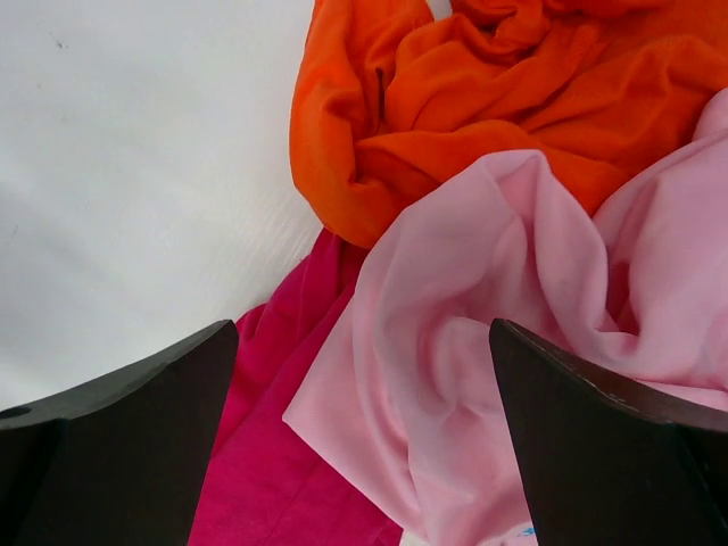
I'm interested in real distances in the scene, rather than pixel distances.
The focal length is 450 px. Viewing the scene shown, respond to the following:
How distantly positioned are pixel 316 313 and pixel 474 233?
4.54 inches

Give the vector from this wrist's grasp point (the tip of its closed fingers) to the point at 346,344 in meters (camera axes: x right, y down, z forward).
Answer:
(-0.009, 0.017, 0.084)

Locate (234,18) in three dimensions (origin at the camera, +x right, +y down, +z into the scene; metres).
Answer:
(-0.090, -0.179, 0.302)

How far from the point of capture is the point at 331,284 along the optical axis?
25.7cm

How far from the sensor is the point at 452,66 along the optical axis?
23.4cm

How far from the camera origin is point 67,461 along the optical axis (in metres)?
0.068

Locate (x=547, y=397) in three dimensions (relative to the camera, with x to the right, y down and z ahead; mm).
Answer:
(43, 28, 105)

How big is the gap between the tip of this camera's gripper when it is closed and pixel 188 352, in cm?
5.7

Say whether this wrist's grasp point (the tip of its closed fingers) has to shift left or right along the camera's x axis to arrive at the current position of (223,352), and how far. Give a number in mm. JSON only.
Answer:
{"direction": "left", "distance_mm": 43}

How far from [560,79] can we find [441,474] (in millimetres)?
217

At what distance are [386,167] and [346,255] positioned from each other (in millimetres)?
60

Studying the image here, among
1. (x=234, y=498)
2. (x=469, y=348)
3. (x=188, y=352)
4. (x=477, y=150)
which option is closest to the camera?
(x=188, y=352)

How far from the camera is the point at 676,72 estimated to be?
23.2cm

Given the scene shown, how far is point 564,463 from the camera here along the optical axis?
9.7cm

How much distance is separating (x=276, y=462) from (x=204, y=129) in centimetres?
22.0

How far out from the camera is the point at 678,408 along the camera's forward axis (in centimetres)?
7.8

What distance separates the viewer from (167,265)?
0.293 metres

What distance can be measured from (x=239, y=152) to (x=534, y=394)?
0.246 meters

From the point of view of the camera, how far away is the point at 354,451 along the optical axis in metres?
0.230

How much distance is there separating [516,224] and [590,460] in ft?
0.369

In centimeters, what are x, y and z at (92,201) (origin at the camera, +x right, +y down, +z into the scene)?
(-18.9, -5.3, 30.6)

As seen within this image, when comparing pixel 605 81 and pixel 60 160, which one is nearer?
pixel 605 81

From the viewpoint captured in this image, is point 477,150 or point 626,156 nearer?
point 477,150

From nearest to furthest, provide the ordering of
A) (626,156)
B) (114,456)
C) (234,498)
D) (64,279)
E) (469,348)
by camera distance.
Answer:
1. (114,456)
2. (469,348)
3. (626,156)
4. (234,498)
5. (64,279)

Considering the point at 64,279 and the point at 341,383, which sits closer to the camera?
the point at 341,383

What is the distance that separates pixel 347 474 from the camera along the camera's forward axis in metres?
0.231

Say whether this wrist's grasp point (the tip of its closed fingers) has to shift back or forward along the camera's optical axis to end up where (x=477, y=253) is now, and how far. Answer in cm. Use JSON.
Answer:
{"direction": "forward", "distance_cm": 3.2}
